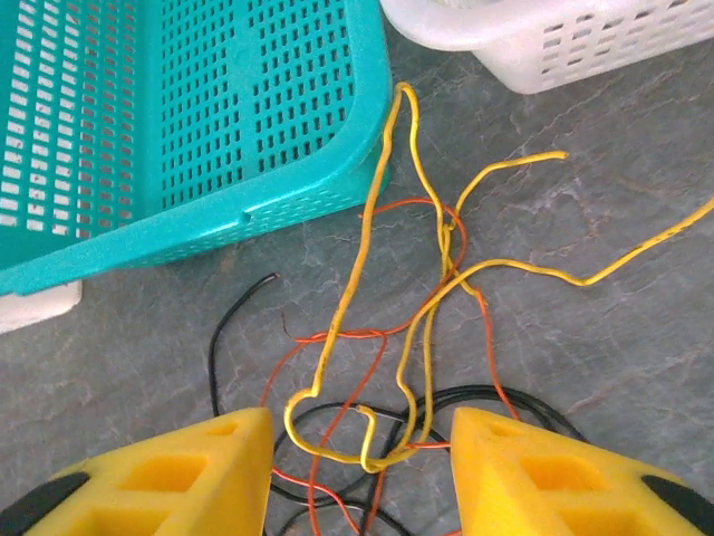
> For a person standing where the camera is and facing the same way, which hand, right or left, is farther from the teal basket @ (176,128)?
Right.
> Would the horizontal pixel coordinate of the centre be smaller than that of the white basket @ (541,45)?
Yes.
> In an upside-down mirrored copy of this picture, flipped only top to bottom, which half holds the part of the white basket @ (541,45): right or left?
Right.
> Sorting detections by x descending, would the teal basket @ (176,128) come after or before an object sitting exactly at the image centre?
After.
